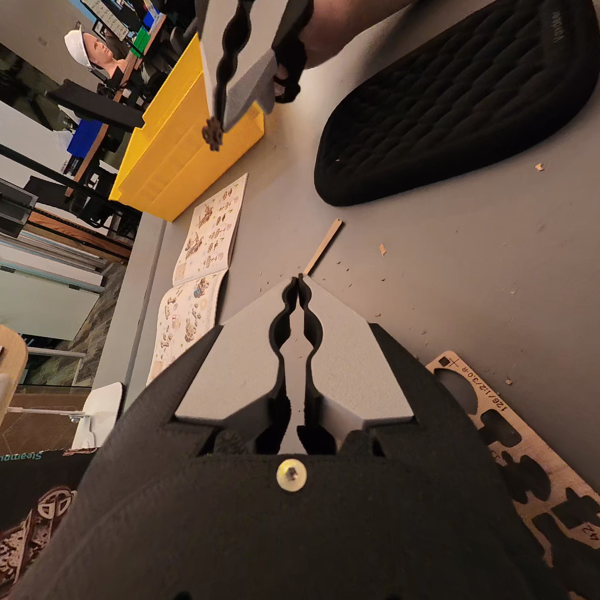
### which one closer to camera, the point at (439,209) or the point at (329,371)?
point at (329,371)

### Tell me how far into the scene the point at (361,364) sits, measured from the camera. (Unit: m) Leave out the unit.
0.079

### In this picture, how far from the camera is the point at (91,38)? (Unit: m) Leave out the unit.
2.043

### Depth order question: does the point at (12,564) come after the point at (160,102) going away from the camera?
nope

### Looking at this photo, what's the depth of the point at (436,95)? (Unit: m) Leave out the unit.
0.179

